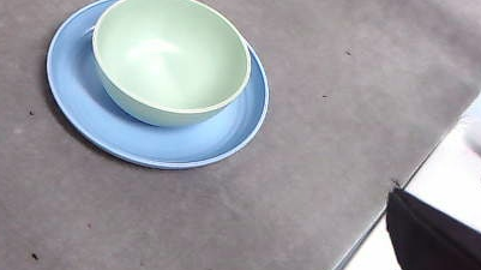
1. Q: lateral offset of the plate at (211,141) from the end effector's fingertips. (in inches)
Lining my fingers up with the plate takes a sideways move of 0.8 inches to the right.
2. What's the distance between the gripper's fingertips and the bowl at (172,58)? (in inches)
Measured at the fingertips, my distance to the bowl is 15.7 inches.
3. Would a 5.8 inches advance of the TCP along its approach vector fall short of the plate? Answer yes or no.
Yes
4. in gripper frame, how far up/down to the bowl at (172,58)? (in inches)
The TCP, moving up or down in the end effector's frame to center on the bowl at (172,58), needs to go 3.7 inches down.
